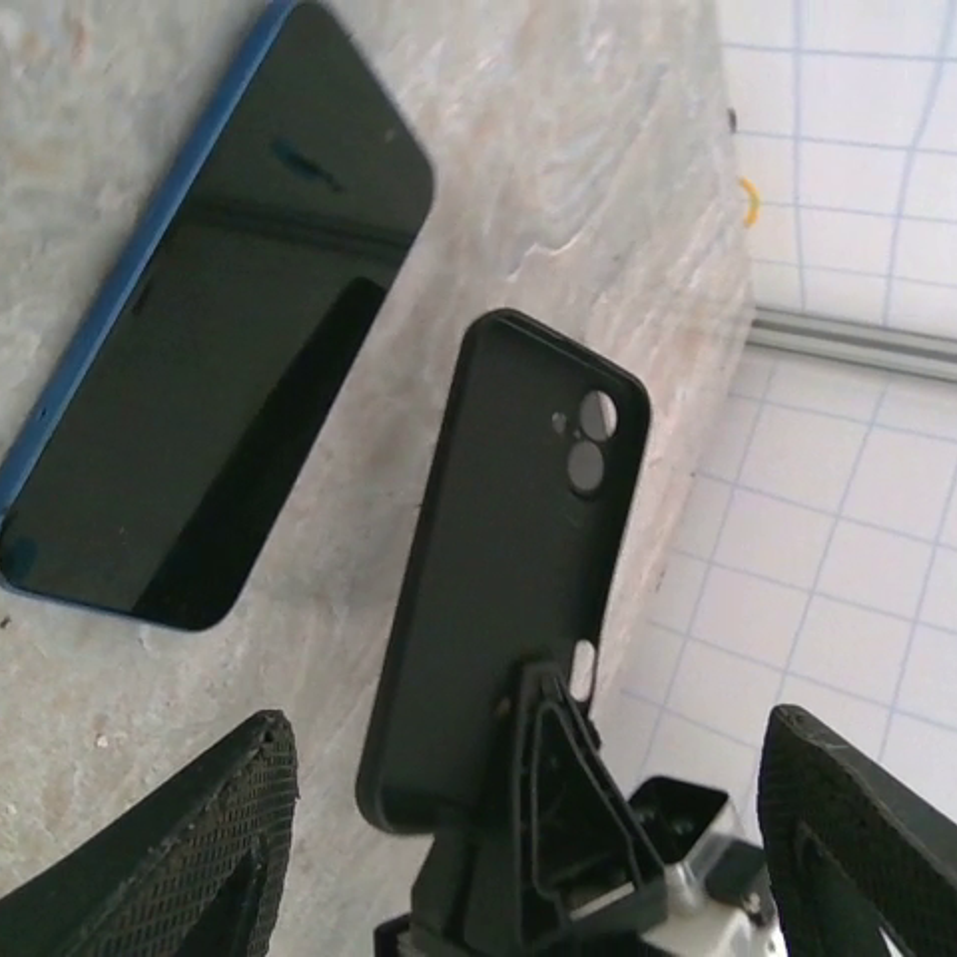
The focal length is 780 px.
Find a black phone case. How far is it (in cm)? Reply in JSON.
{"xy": [517, 539], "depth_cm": 23.3}
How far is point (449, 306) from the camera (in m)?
0.273
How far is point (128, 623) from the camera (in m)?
0.189
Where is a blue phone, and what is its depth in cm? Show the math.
Location: (212, 329)
Endpoints: (77, 605), (375, 75)
Size in pixels = sqrt((375 - 77)^2 + (605 - 75)^2) = 608 px
Actual size ≈ 14.6 cm
Depth = focal length * actual size / size in pixels = 780 * 14.6 / 608 = 18.7 cm
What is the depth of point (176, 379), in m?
0.173
